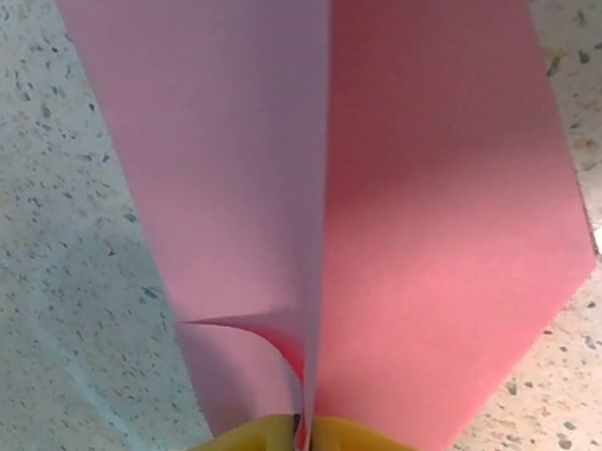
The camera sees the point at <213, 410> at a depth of 8 inches.
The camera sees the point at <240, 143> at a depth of 5 inches.
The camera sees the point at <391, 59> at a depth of 4 inches.
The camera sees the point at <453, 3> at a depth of 4 inches.
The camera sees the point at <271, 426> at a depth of 3 inches.
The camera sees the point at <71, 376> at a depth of 10 inches.
